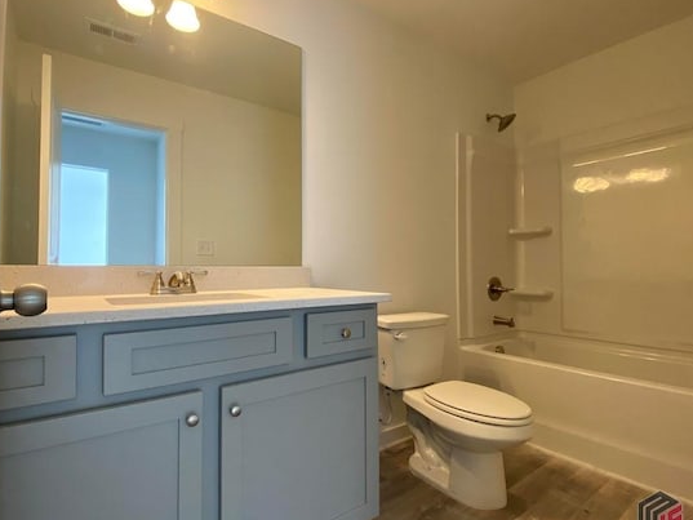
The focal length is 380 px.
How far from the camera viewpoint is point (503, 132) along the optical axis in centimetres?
280

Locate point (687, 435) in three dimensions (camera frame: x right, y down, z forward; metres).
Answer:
(1.41, 0.73, 1.64)

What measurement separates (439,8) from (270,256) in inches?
63.1

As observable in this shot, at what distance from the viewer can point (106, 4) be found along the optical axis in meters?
1.30

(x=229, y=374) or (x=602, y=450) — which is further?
(x=602, y=450)

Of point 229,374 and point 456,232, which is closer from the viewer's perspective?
point 229,374

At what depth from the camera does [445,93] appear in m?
2.38

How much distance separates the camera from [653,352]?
225cm

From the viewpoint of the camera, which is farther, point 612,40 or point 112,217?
point 612,40

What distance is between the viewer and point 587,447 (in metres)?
1.89

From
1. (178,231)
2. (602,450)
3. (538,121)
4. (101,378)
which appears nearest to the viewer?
(101,378)

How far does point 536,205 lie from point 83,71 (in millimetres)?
2710

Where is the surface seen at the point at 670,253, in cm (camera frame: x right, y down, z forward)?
(181, -4, 222)

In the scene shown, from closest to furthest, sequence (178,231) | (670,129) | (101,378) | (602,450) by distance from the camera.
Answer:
(101,378) → (178,231) → (602,450) → (670,129)

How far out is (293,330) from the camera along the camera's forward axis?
3.69 ft

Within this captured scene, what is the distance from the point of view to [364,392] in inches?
50.5

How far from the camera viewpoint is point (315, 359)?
117 centimetres

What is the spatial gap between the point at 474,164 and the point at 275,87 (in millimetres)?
1393

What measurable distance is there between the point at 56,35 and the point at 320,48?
3.49ft

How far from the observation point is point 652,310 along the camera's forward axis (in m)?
2.26

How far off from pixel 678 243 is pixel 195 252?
2536 mm

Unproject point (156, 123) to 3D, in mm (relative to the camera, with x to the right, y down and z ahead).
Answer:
(-717, -515, 1403)

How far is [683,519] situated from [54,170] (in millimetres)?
2605
